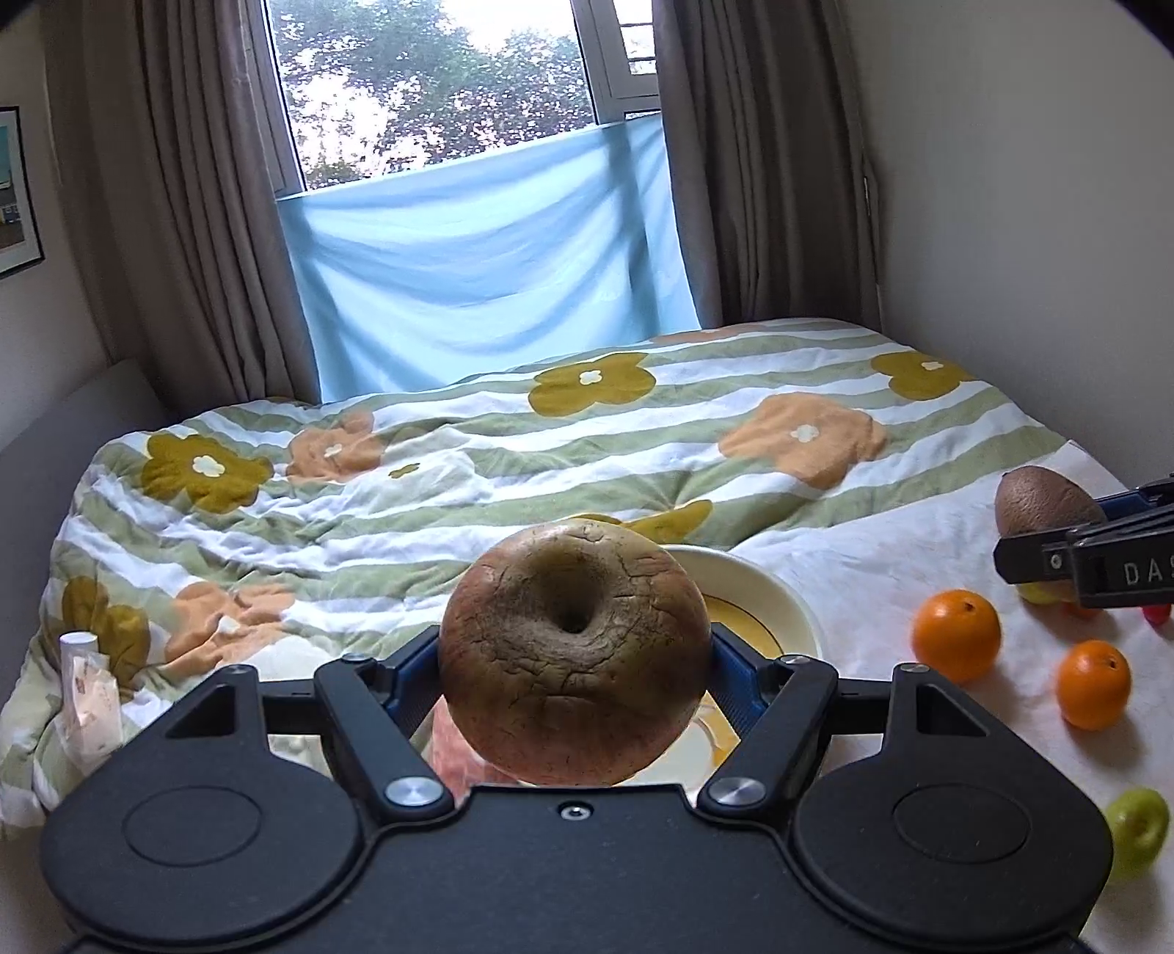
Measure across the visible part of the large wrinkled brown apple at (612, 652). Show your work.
Real span ~ 6.1 cm
Endpoints: (439, 652), (709, 652)
Apparent span = 709 - 439 = 270 px
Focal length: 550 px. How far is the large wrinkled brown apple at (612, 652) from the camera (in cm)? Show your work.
Distance from the camera = focal length * real span / apparent span = 550 * 6.1 / 270 = 12.4 cm
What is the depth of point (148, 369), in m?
1.186
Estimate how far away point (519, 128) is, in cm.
123.5
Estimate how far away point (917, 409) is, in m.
0.849
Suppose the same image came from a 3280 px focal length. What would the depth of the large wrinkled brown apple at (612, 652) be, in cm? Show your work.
Distance from the camera = focal length * real span / apparent span = 3280 * 6.1 / 270 = 74.1 cm
